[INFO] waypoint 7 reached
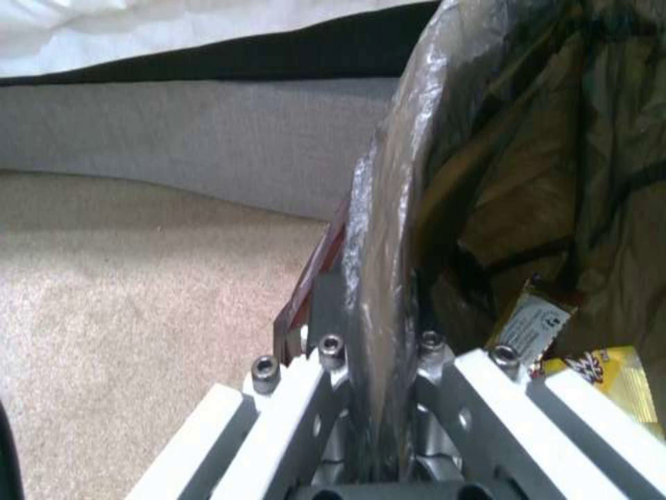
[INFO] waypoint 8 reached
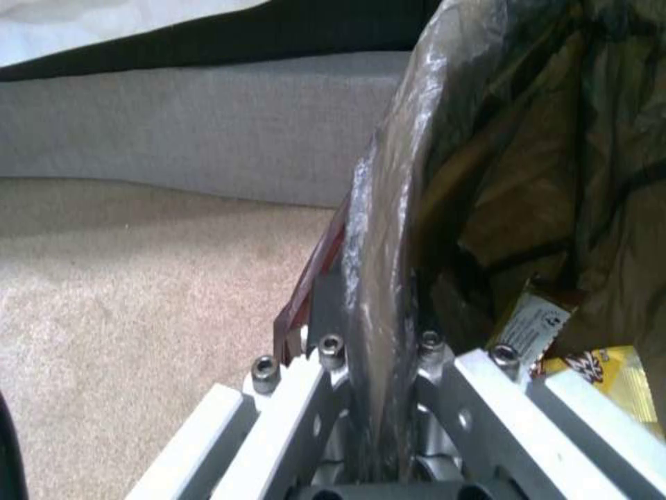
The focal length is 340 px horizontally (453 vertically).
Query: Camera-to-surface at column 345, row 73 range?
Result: 45.6 cm
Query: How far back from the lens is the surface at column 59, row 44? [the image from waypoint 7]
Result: 41.2 cm
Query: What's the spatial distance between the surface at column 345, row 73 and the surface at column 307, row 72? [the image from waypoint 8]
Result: 5.1 cm
